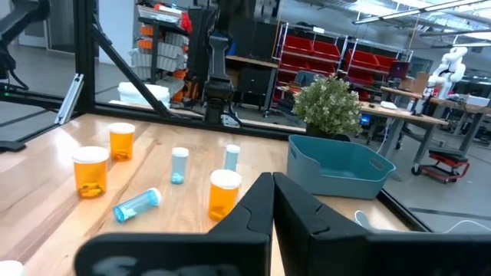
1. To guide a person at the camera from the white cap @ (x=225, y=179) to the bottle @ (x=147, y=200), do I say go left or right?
Left
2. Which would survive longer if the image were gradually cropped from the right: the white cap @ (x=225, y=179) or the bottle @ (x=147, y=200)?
The bottle
